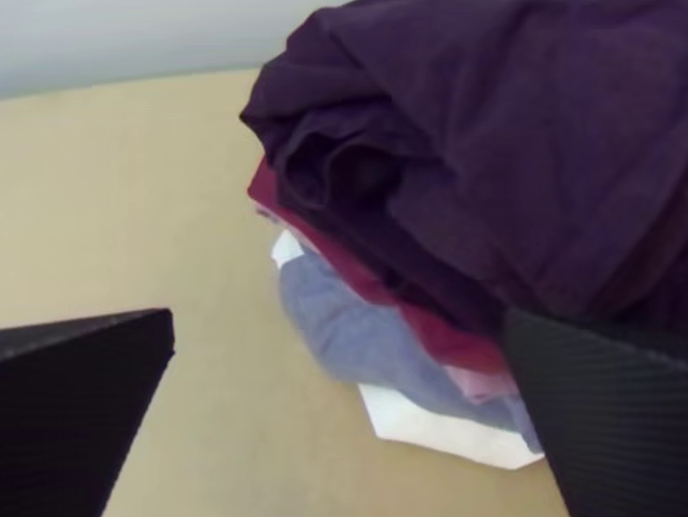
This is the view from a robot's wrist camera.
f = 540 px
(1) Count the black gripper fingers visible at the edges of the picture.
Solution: two
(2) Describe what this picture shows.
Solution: A stack of cloth items in dark purple, red, pink, blue-grey and white lies on a beige surface, with black gripper fingers at the left and right edges.
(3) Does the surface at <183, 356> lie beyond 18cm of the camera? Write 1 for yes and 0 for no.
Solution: 1
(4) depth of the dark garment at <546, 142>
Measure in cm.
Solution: 16.5
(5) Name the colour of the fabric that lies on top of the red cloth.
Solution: dark purple
